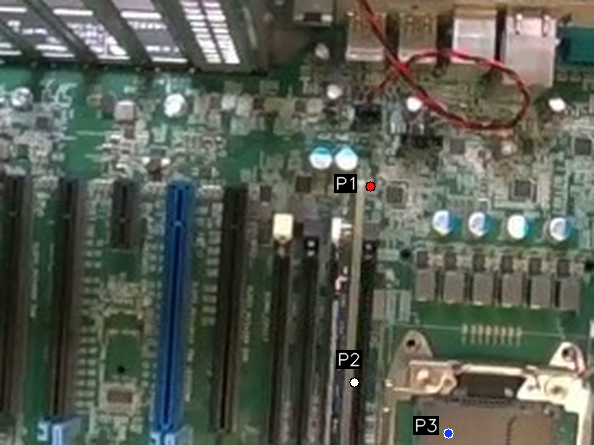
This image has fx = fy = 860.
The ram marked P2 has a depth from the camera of 31.4 cm.
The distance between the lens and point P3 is 31.3 cm.
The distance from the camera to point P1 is 32.2 cm.
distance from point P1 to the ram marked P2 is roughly 7.3 cm
